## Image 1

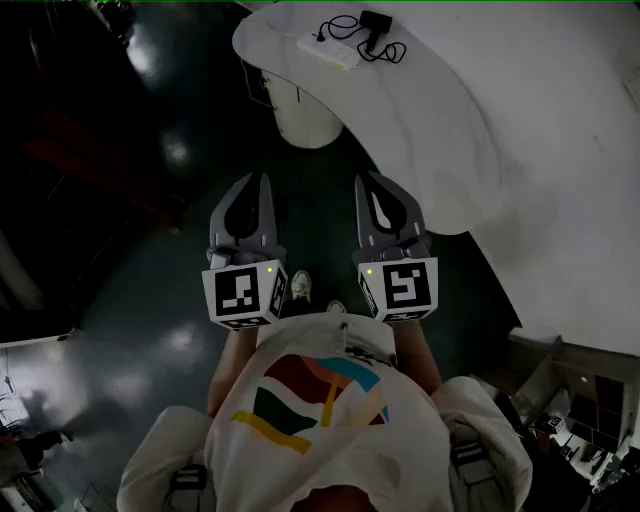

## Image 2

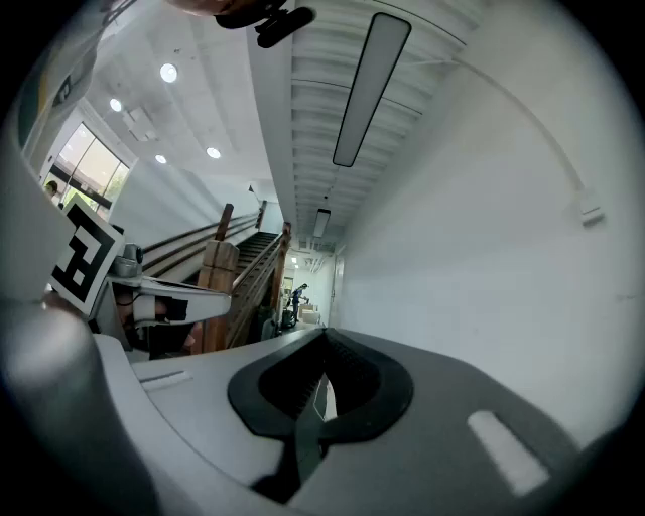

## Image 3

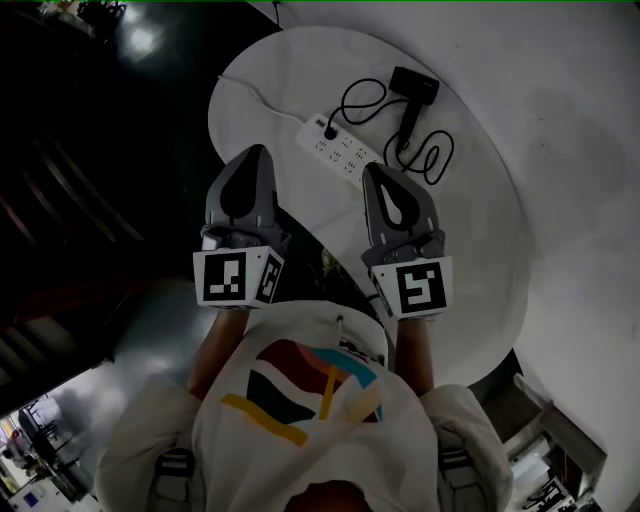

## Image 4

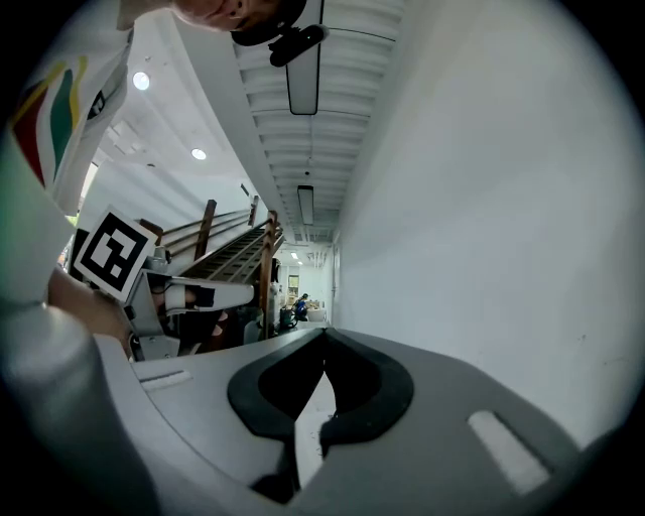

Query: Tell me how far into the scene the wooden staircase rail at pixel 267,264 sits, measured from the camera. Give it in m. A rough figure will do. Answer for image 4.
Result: 2.5
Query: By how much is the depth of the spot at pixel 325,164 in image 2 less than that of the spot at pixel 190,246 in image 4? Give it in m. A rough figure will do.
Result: 0.5
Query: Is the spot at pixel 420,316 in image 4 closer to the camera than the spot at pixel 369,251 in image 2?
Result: Yes
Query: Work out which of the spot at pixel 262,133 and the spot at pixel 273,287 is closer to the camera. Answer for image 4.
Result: spot at pixel 262,133
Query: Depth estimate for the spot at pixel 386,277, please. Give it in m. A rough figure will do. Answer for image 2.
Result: 1.4
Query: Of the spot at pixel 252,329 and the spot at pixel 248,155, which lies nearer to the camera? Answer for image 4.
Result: spot at pixel 248,155
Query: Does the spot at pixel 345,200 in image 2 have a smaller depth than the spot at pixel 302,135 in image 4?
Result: No
